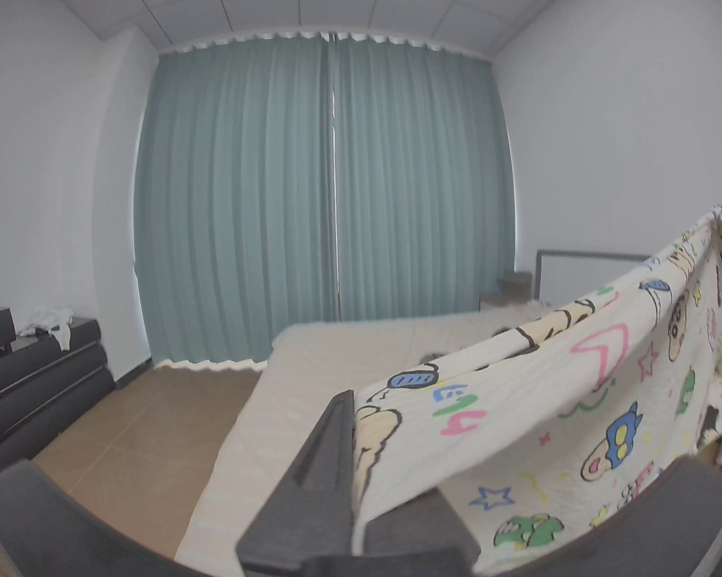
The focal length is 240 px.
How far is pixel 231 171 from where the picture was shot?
1506 millimetres

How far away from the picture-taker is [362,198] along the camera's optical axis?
1689mm

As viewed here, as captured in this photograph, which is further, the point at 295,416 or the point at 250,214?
the point at 250,214

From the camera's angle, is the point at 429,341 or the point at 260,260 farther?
the point at 260,260

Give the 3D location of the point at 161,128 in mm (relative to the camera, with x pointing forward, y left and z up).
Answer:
(1320, 1644, 1294)

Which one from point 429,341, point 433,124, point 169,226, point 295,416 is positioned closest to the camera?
point 295,416

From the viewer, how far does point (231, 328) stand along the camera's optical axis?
5.560 ft

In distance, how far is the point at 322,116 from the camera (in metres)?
1.544

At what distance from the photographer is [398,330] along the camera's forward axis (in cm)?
141.7

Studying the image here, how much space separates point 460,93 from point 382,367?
7.817ft

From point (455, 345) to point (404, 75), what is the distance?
7.141ft

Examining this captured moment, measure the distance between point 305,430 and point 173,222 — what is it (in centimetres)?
180.3

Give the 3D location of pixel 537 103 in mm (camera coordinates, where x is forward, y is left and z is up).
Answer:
(1355, -1490, 1513)

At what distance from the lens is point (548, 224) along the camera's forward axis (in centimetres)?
156.7

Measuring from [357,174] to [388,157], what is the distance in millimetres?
296

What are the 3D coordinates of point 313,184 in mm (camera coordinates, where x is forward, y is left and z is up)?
(1617, 347, 755)

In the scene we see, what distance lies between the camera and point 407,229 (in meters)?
1.780

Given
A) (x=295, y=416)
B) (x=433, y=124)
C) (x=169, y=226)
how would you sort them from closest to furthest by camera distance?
(x=295, y=416)
(x=169, y=226)
(x=433, y=124)

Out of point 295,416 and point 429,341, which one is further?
point 429,341

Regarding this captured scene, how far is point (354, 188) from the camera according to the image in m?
1.668

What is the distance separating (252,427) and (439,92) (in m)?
2.590

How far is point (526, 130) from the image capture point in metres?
1.570

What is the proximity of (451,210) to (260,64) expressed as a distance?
2.037m
